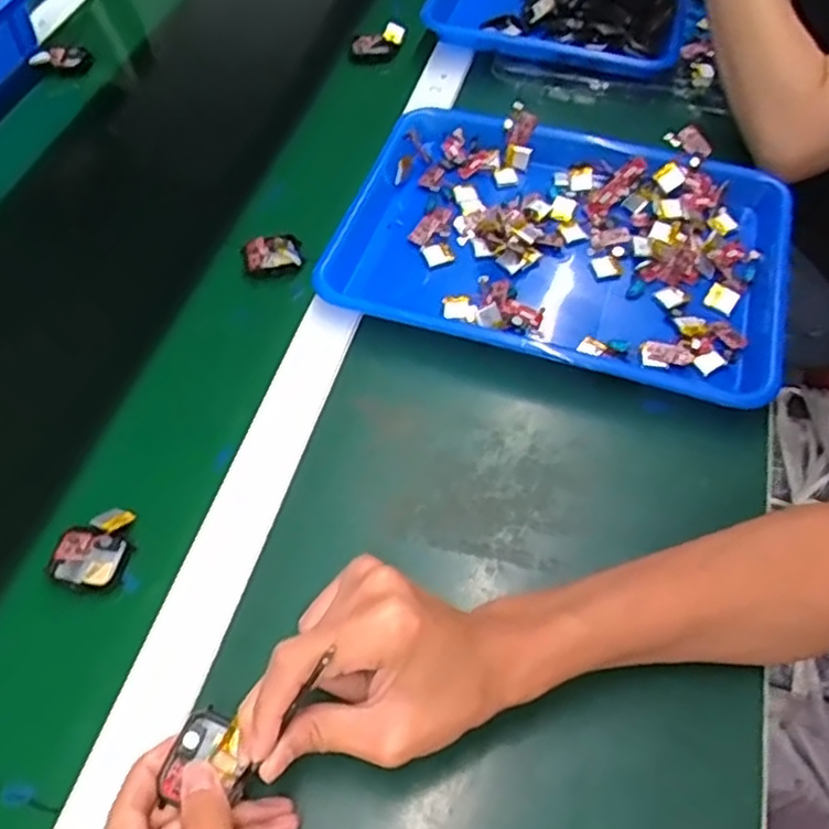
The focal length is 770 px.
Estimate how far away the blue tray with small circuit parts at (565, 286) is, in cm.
60.8
